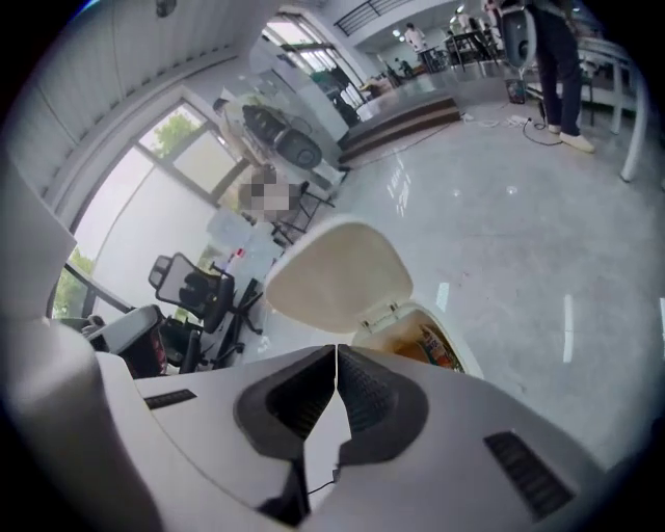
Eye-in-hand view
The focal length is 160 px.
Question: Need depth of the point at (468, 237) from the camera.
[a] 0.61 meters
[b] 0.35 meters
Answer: [a]

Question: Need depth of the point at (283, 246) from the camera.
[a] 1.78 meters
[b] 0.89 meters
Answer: [a]

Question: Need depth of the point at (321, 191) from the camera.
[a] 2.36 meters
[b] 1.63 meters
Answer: [b]

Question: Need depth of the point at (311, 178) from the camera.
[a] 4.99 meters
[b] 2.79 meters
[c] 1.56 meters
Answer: [c]

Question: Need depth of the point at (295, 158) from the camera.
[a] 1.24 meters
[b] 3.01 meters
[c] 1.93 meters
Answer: [a]

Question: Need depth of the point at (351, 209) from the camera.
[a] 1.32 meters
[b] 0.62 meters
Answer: [a]

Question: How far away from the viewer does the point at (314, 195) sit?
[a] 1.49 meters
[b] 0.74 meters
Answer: [a]

